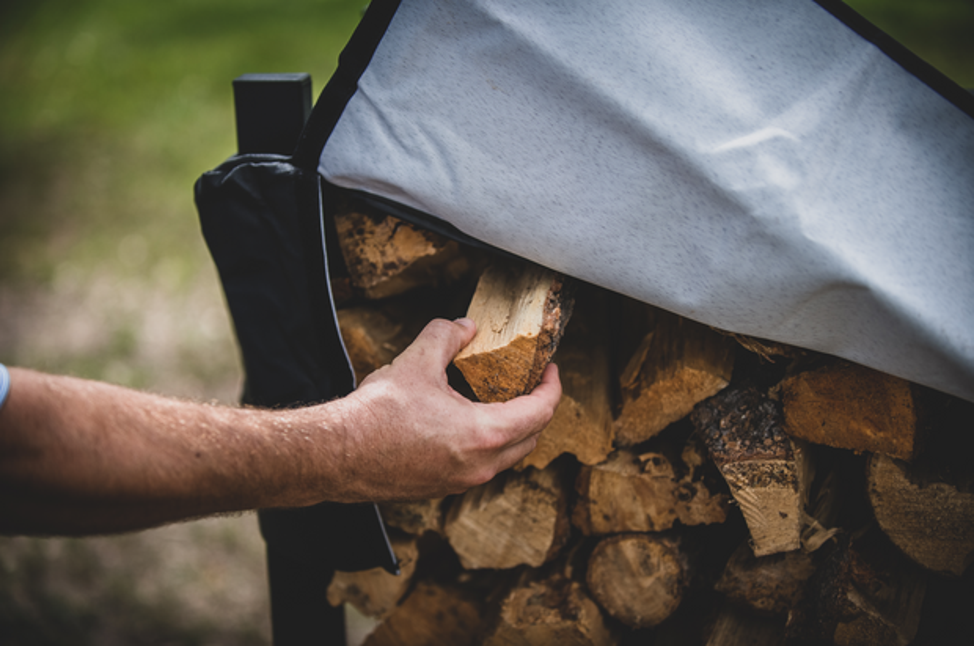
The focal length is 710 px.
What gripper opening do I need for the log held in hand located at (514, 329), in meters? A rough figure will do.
0.07 meters
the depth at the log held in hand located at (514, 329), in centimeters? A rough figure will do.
50 centimeters
